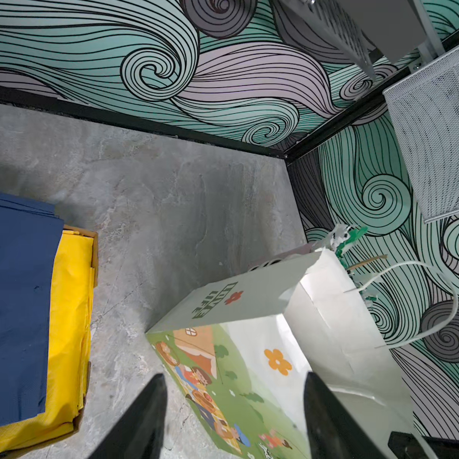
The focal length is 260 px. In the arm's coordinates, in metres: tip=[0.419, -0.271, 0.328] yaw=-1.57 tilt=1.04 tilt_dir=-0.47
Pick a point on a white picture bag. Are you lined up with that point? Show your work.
White picture bag: at (232, 358)
Going straight down, the gripper lands at: (87, 367)
Error right in the picture: about 0.105 m
Error up in the picture: about 0.008 m
Picture right, in the arm's axes = (cos(yaw), sin(yaw)) = (cos(-1.57), sin(-1.57)) = (0.001, -1.000)
Picture up, in the arm's axes = (-sin(yaw), cos(yaw)) = (1.000, 0.001)
Move = error right * picture right + error up * picture up = 0.105 * (0.001, -1.000) + 0.008 * (1.000, 0.001) = (0.008, -0.105) m
New position = tip + move = (0.419, -0.271) + (0.008, -0.105) = (0.427, -0.376) m
Distance to move = sqrt(0.008^2 + (-0.105)^2) = 0.105 m
Lined up (within 0.02 m)? 0.105 >= 0.02, so no
